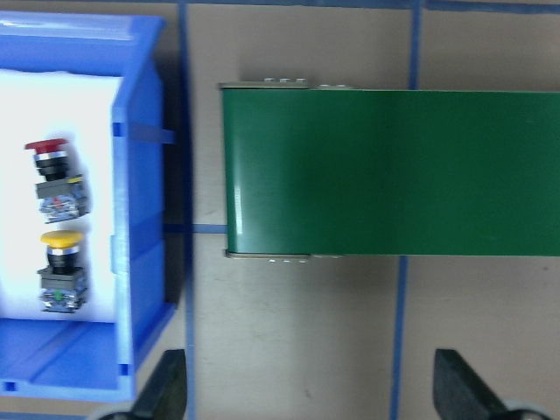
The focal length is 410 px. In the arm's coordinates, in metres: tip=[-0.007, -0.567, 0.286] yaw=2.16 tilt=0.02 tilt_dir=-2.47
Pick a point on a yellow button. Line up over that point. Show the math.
Yellow button: at (61, 240)
Going straight down, the gripper lands at: (297, 250)
Gap right in the image ≈ -0.229 m
Gap up in the image ≈ 0.012 m
Image right, in the arm's axes = (cos(yaw), sin(yaw)) = (cos(2.16), sin(2.16)) = (-0.556, 0.831)
Image up, in the arm's axes = (-sin(yaw), cos(yaw)) = (-0.831, -0.556)
Move = gap right · image right + gap up · image up = -0.229 · (-0.556, 0.831) + 0.012 · (-0.831, -0.556) = (0.117, -0.197) m
Target = tip + move = (-0.007, -0.567) + (0.117, -0.197) = (0.110, -0.764) m
Length of the move = √(0.117² + (-0.197)²) = 0.229 m
Lined up before moving (within 0.02 m)? 0.229 ≥ 0.02, so no
